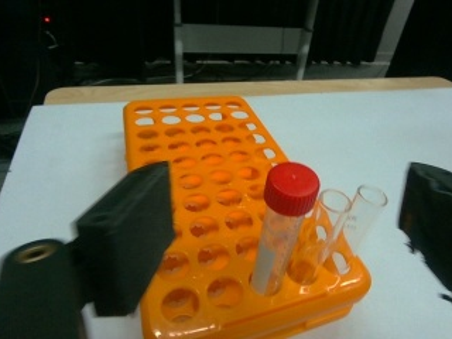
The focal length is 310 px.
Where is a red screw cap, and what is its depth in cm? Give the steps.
Pixel: (293, 184)
Edge pixels: (264, 189), (318, 189)
Apparent size = 318 - 264 = 54 px
Physical size ≈ 2.1 cm
Distance from the camera = focal length · physical size / apparent size = 310 · 2.1 / 54 = 12.1 cm
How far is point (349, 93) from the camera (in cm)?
51.8
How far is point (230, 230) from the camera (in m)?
0.19
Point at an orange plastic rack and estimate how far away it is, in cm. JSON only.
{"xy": [205, 133], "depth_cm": 28.6}
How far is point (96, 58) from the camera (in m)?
1.73
